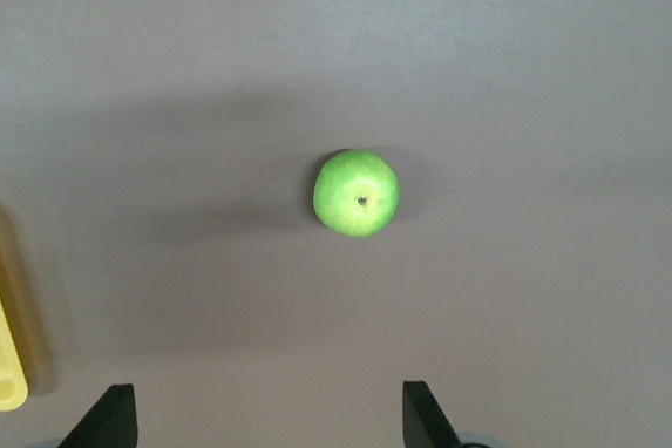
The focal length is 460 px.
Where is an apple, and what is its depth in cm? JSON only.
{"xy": [355, 195], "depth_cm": 39.7}
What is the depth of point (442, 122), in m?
0.434
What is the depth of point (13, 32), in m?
0.423
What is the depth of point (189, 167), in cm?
46.1
